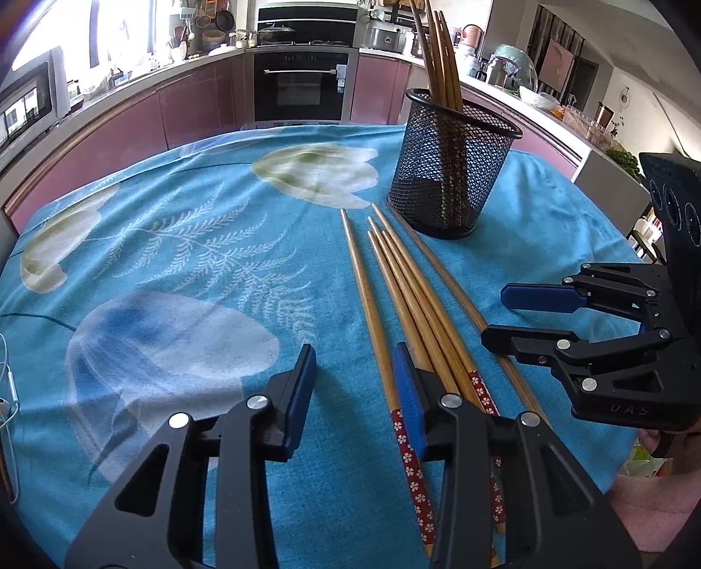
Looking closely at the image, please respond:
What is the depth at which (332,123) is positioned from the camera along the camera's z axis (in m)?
2.03

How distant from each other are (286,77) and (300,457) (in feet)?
7.69

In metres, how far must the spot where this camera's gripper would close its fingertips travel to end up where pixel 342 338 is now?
0.01

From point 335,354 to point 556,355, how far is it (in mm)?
110

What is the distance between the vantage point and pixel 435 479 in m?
0.10

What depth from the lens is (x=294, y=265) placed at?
163 mm

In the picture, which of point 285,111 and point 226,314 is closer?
point 226,314

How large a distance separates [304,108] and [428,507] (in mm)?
2425

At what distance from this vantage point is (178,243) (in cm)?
16.1

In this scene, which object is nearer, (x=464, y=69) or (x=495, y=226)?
(x=495, y=226)

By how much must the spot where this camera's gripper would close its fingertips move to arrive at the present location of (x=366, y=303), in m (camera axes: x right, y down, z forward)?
(0.007, -0.023, 0.021)

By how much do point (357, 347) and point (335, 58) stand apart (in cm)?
226.5

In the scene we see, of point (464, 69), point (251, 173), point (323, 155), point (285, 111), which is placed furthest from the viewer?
point (285, 111)

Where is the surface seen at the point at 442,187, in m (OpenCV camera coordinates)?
(0.061, -0.065, 0.171)

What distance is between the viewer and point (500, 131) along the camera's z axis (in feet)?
0.41

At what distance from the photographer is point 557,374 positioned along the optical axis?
94 millimetres

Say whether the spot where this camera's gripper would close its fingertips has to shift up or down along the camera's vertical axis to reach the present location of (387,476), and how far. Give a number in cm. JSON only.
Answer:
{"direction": "down", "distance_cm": 5.1}

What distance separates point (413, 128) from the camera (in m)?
0.16

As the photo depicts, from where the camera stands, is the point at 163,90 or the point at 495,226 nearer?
the point at 495,226

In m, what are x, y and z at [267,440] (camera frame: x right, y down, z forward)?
(-0.024, 0.044, 0.063)

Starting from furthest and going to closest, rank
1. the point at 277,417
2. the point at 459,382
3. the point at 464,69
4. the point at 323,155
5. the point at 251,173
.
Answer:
the point at 464,69, the point at 323,155, the point at 251,173, the point at 459,382, the point at 277,417

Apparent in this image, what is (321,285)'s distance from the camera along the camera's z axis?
15.7 cm

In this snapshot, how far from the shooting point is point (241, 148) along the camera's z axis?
244 mm

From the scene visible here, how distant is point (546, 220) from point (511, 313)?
6.93 inches

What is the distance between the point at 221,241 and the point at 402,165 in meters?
0.14

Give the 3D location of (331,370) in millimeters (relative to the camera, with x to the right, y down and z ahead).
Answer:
(-11, 43, 126)

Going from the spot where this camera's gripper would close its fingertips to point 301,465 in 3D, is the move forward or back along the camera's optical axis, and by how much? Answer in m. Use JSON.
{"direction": "back", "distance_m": 0.036}
